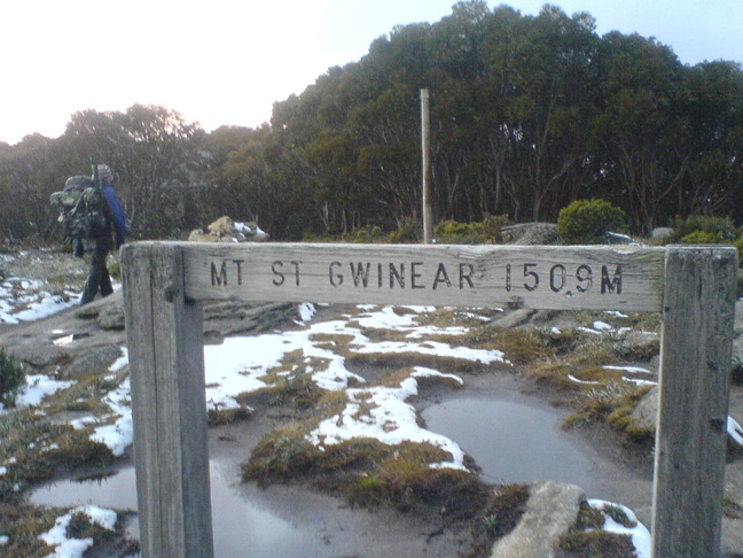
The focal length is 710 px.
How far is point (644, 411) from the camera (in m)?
5.238
